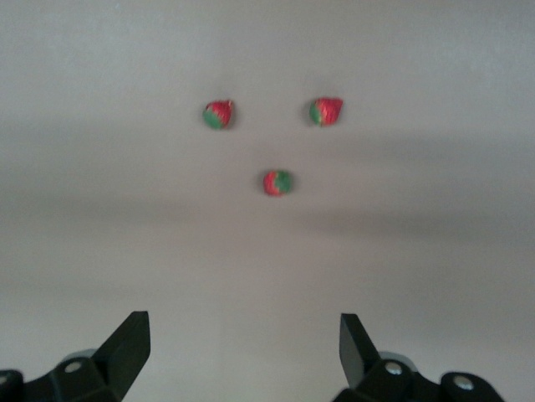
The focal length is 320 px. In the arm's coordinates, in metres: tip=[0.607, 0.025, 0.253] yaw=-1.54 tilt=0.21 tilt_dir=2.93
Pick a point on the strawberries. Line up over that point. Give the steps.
Strawberries: pixel (277, 182)
Going straight down, the gripper lands at: (268, 190)
Gap right in the image: about 0.010 m
Gap up in the image: about 0.010 m
Image right, in the arm's axes = (cos(yaw), sin(yaw)) = (cos(-1.54), sin(-1.54)) = (0.031, -1.000)
Image up, in the arm's axes = (-sin(yaw), cos(yaw)) = (1.000, 0.031)
Move = gap right * image right + gap up * image up = 0.010 * (0.031, -1.000) + 0.010 * (1.000, 0.031) = (0.010, -0.010) m
Target = tip + move = (0.607, 0.025) + (0.010, -0.010) = (0.617, 0.015) m
Distance to move = sqrt(0.010^2 + (-0.010)^2) = 0.014 m
Lined up already (within 0.02 m)? 0.014 < 0.02, so yes
